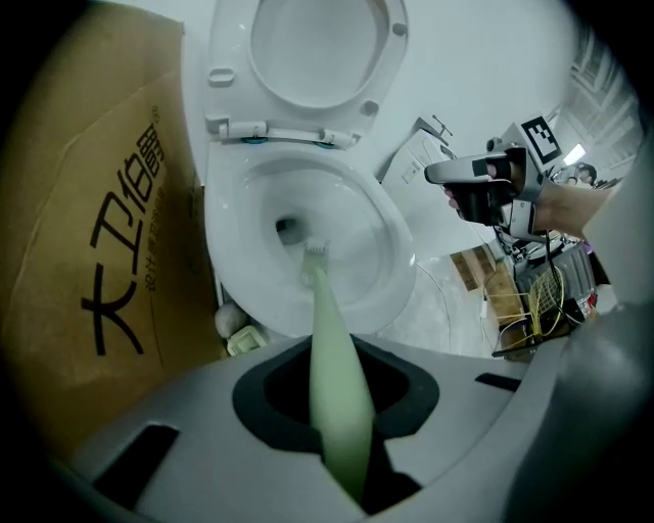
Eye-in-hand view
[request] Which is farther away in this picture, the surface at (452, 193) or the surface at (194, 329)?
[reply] The surface at (194, 329)
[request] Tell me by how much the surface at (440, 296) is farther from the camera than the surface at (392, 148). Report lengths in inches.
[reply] Approx. 5in
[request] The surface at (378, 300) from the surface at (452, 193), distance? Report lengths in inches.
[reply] Approx. 7in
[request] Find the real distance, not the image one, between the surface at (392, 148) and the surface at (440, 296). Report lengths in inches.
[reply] Approx. 36in
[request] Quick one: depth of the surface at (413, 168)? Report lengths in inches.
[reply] Approx. 24in
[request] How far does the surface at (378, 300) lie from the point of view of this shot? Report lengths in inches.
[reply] Approx. 8in
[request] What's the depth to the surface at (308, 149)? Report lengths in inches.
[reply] Approx. 12in
